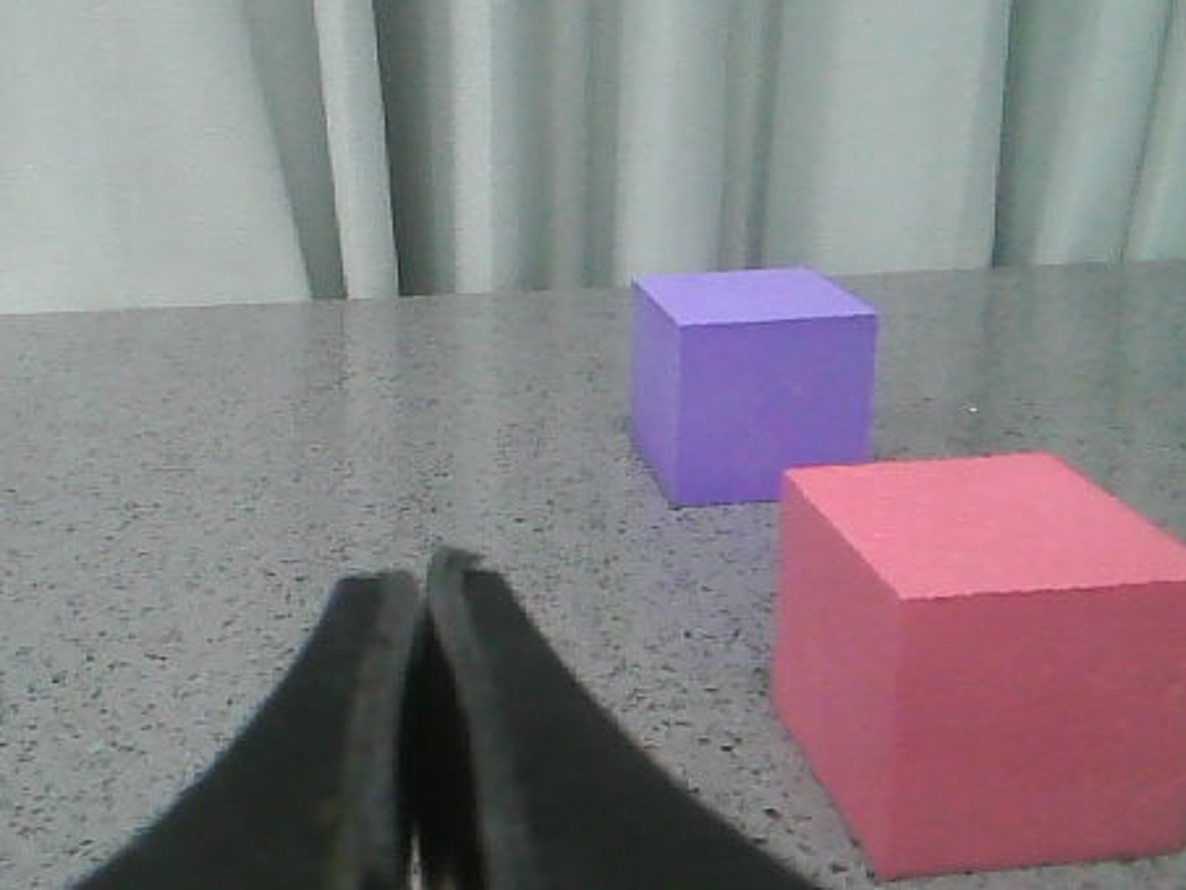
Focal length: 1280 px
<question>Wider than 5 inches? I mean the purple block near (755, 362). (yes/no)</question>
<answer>No</answer>
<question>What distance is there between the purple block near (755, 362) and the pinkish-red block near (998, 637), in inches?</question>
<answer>~6.6 inches</answer>
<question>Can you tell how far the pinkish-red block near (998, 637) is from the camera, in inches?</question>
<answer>~8.9 inches</answer>
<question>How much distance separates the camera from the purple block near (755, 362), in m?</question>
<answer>~0.387 metres</answer>
